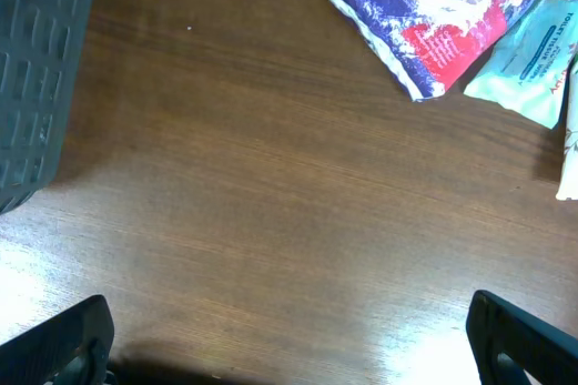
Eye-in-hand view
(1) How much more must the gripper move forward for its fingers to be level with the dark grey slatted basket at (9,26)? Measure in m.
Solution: 0.179 m
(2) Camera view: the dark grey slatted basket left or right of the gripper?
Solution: Left
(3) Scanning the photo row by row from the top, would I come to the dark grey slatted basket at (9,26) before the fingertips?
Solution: Yes
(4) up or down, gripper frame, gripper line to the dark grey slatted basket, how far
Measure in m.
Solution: Up 0.064 m
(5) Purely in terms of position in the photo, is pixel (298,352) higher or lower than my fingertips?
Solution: Lower
